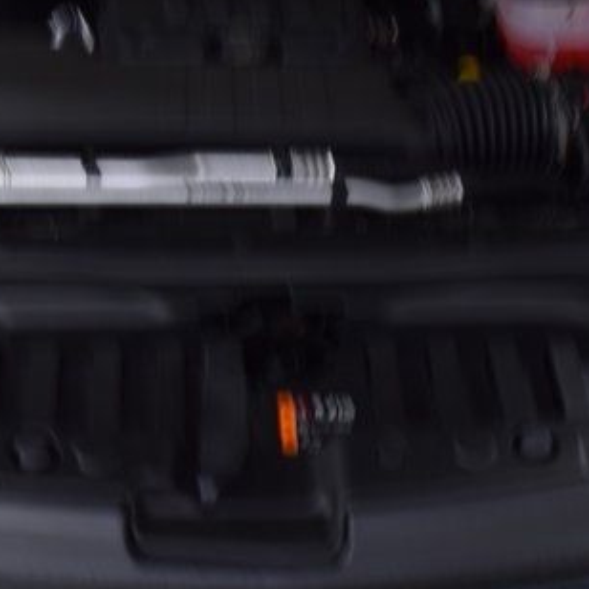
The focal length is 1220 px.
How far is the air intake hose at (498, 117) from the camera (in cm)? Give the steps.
Edge pixels: (422, 117), (578, 123)
Physical span: about 14.8 cm
Apparent span = sqrt((578 - 422)^2 + (123 - 117)^2) = 156 px
Distance = focal length * physical span / apparent span = 1220 * 14.8 / 156 = 115.7 cm
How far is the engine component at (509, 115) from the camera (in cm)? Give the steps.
Edge pixels: (423, 117), (579, 121)
Physical span: about 14.8 cm
Apparent span = sqrt((579 - 423)^2 + (121 - 117)^2) = 156 px
Distance = focal length * physical span / apparent span = 1220 * 14.8 / 156 = 115.7 cm
